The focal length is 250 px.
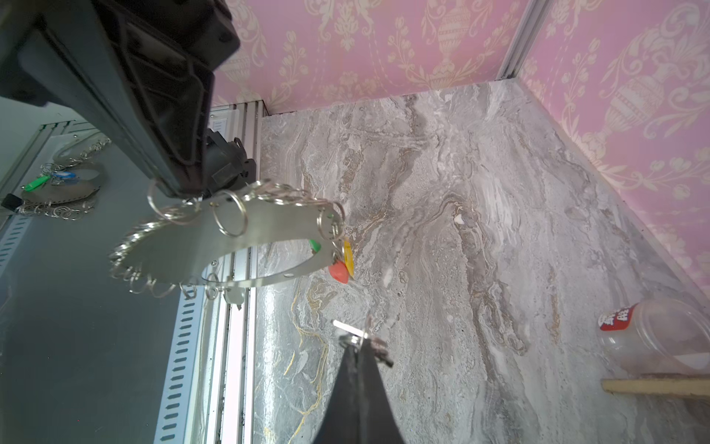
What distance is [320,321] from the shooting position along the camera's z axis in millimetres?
401

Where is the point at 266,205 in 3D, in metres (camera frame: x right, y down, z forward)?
(-0.044, -0.005, 0.122)

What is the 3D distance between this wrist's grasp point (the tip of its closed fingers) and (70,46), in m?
0.165

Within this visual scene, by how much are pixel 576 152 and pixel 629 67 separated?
0.159m

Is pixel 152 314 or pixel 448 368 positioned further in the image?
pixel 152 314

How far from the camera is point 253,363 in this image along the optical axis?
0.374 metres

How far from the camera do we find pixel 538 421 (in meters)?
0.330

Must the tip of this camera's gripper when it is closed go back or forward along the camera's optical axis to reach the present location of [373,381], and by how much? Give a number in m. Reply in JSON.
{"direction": "back", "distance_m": 0.021}

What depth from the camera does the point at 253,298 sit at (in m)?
0.422

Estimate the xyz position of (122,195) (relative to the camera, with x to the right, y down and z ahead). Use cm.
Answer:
(-50.7, -4.1, 53.9)

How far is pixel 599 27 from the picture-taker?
1.671ft

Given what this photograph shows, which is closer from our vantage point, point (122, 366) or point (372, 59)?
point (122, 366)

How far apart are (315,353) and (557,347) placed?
36.1 centimetres

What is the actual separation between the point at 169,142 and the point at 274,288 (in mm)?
348

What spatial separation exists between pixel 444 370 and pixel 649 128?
0.552m

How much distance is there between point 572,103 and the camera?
1.931 feet

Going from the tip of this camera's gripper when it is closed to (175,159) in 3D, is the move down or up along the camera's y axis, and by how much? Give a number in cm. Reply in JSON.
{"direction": "up", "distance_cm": 7.6}

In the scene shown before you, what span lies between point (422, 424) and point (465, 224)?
1.018 ft

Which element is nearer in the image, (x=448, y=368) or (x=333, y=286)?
(x=448, y=368)

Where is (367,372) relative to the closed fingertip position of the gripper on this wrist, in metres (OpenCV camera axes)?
(0.004, -0.005, -0.017)

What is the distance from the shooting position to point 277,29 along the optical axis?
577mm

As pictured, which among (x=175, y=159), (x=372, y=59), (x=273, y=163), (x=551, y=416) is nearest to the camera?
(x=175, y=159)

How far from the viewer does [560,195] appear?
0.506 metres

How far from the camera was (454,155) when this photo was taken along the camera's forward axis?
568 millimetres

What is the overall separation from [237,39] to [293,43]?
54.8 cm

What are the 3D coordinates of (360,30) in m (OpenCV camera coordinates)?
(0.008, -0.423, 0.604)

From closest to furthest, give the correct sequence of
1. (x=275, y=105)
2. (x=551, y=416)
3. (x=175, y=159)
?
(x=175, y=159)
(x=551, y=416)
(x=275, y=105)
